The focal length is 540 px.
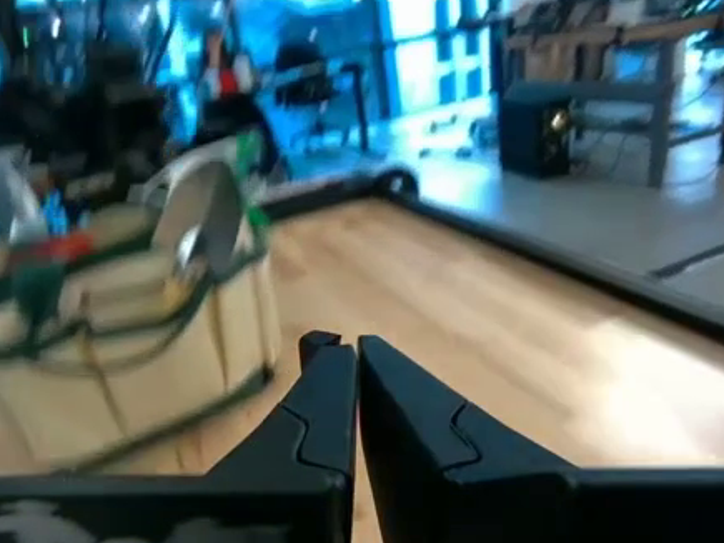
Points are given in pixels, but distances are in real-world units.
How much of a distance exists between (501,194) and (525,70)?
1.02 meters

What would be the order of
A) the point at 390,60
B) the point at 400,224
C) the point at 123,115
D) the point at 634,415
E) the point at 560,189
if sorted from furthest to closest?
the point at 390,60 > the point at 560,189 > the point at 400,224 > the point at 123,115 > the point at 634,415

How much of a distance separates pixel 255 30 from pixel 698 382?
4618 mm

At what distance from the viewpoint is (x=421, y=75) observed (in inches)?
193.98

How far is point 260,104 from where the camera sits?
14.629 ft

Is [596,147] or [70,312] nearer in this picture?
[70,312]

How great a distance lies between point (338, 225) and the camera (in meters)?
0.72

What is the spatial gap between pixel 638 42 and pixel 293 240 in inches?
118.24

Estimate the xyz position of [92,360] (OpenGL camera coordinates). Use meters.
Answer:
(-0.158, -0.052, -0.305)

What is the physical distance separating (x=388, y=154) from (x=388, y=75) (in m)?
0.81

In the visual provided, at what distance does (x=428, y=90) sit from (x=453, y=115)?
33.1 cm

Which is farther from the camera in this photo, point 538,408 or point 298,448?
point 538,408

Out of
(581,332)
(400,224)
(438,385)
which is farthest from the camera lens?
(400,224)

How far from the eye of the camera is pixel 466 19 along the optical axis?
459.3cm

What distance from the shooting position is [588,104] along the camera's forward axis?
3471 millimetres

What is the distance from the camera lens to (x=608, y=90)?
3224 mm

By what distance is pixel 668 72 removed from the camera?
2.96 meters

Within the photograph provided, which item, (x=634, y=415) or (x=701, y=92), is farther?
(x=701, y=92)

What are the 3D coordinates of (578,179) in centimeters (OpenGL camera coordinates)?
(130.0, 56.0, -340.9)

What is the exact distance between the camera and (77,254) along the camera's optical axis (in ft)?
0.99

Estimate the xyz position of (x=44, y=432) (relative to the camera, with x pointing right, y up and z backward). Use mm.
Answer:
(-196, -99, -317)

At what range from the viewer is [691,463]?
30.0 cm

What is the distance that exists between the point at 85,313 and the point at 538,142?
343.3cm
